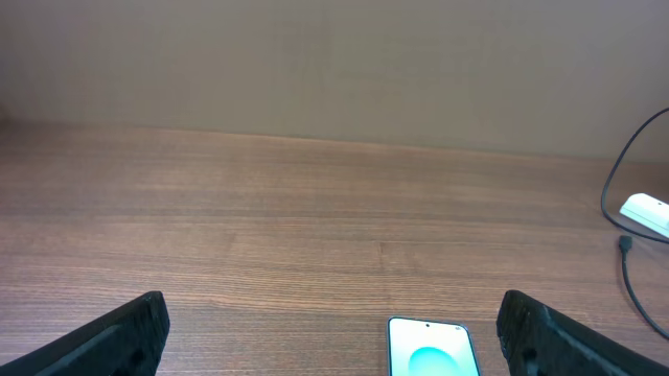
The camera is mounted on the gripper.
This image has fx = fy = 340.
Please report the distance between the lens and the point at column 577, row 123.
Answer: Approximately 0.628 m
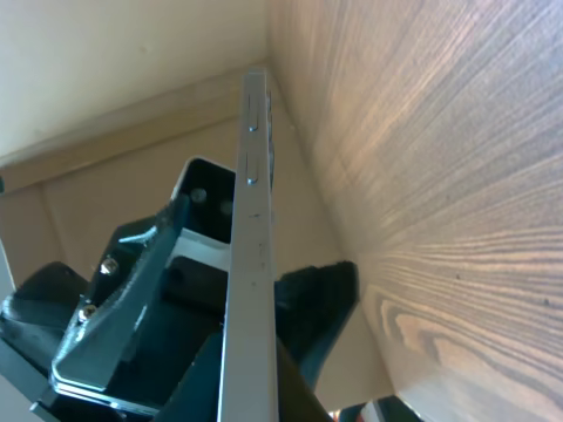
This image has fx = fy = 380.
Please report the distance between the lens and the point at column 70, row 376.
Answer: Approximately 0.124 m
